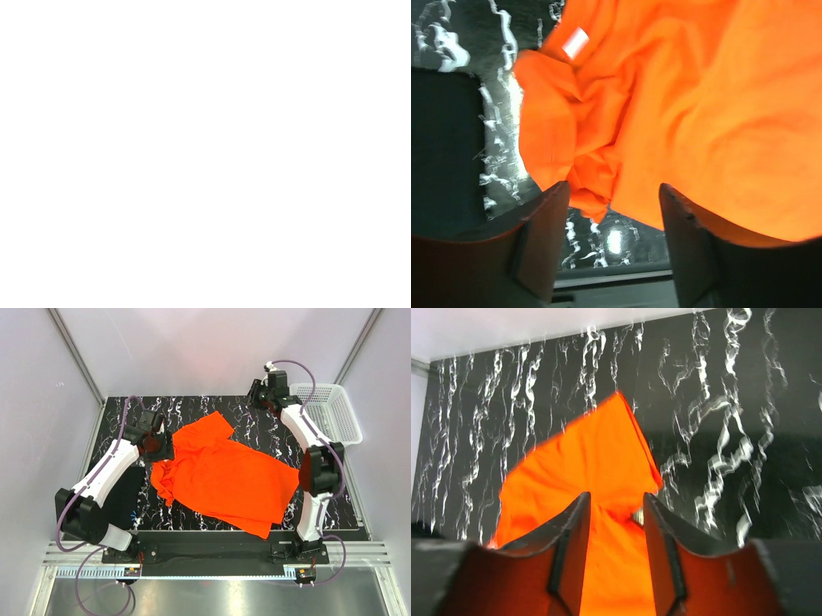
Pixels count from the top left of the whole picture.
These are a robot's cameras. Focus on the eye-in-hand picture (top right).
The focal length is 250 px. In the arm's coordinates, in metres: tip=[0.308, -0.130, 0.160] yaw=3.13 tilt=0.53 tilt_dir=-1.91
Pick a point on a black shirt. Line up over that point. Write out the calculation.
Black shirt: pixel (443, 141)
Spot straight below the gripper: (594, 136)
Error right in the image ≈ -0.151 m
Error up in the image ≈ -0.008 m
Image right, in the arm's axes = (cos(yaw), sin(yaw)) = (cos(3.13), sin(3.13)) = (-1.000, 0.012)
Image up, in the arm's axes = (-sin(yaw), cos(yaw)) = (-0.012, -1.000)
Move = error right × image right + error up × image up = -0.151 × (-1.000, 0.012) + (-0.008) × (-0.012, -1.000) = (0.151, 0.006) m
New position = tip + move = (0.308, -0.130) + (0.151, 0.006) = (0.459, -0.124) m
Distance to move = √(0.151² + 0.006²) = 0.151 m
Already lined up (within 0.02 m)? 0.151 ≥ 0.02, so no
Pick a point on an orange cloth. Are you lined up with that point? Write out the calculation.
Orange cloth: pixel (700, 109)
Spot straight below the gripper: (594, 136)
Error right in the image ≈ 0.127 m
Error up in the image ≈ 0.019 m
Image right, in the arm's axes = (cos(yaw), sin(yaw)) = (cos(3.13), sin(3.13)) = (-1.000, 0.012)
Image up, in the arm's axes = (-sin(yaw), cos(yaw)) = (-0.012, -1.000)
Move = error right × image right + error up × image up = 0.127 × (-1.000, 0.012) + 0.019 × (-0.012, -1.000) = (-0.127, -0.017) m
New position = tip + move = (0.308, -0.130) + (-0.127, -0.017) = (0.181, -0.147) m
Distance to move = √((-0.127)² + (-0.017)²) = 0.128 m
Lined up (within 0.02 m)? 0.128 ≥ 0.02, so no
